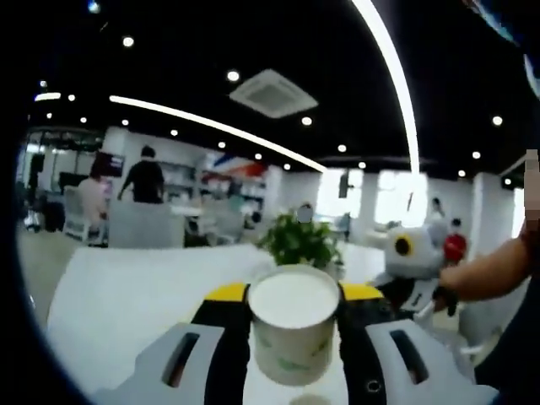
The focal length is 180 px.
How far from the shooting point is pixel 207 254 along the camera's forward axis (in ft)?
3.21

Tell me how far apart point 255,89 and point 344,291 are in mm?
2492

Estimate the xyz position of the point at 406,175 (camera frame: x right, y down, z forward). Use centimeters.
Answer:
(357.9, -96.9, 456.7)

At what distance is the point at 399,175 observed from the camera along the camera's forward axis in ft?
15.46

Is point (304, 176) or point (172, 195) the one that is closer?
point (172, 195)

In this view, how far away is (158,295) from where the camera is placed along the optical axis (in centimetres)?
43.9

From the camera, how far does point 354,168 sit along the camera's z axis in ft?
18.50

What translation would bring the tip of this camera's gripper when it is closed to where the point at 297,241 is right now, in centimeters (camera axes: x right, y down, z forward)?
(4.0, 9.3, 62.6)

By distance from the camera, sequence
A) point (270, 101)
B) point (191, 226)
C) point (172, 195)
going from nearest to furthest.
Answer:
point (270, 101), point (191, 226), point (172, 195)

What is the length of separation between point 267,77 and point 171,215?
1.78m

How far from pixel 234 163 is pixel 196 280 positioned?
5.60 meters

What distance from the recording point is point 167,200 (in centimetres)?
400.2

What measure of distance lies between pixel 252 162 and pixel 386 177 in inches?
179.83

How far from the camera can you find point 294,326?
0.253 feet

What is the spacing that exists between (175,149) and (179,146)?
14.9 cm

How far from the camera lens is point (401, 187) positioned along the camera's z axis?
4.65 meters

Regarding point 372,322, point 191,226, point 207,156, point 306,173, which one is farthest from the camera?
point 306,173

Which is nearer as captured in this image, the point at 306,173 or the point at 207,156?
the point at 207,156

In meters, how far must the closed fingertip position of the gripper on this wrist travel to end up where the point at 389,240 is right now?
0.15

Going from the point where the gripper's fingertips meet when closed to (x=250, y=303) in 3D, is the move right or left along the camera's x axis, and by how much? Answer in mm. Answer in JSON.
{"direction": "left", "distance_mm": 20}

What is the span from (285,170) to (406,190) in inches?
184.22

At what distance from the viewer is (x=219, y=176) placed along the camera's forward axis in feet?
17.42

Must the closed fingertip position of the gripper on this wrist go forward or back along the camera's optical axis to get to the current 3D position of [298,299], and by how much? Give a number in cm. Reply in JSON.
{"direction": "back", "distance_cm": 3.0}

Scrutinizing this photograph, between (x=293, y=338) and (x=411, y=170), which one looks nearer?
(x=293, y=338)

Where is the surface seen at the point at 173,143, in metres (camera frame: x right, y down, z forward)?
(-3.305, -1.835, 4.154)

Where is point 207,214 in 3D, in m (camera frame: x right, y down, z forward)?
(-1.259, 0.108, 2.618)

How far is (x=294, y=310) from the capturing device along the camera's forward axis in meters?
0.09
